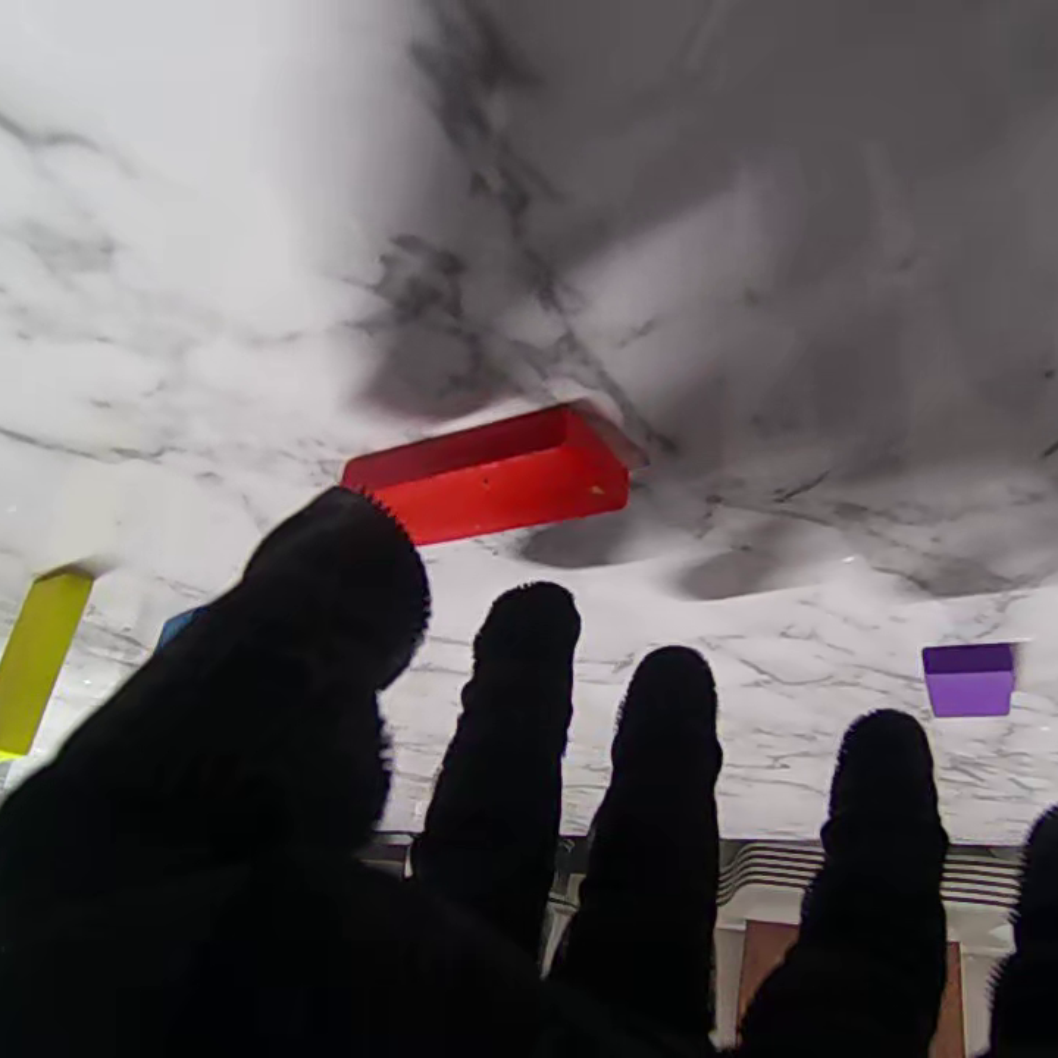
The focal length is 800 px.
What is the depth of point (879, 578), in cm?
16.0
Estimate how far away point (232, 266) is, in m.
0.093
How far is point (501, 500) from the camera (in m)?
0.126
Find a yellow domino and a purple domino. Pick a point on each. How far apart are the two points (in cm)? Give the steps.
Yellow domino: at (62, 589), depth ~ 18.9 cm
Purple domino: at (969, 670), depth ~ 18.9 cm
Gap across the image ~ 21.5 cm
Depth gap = 18.9 - 18.9 = 0.0 cm
Distance = sqrt(gap across the image**2 + depth gap**2) = sqrt(21.5**2 + 0.0**2) = 21.5 cm
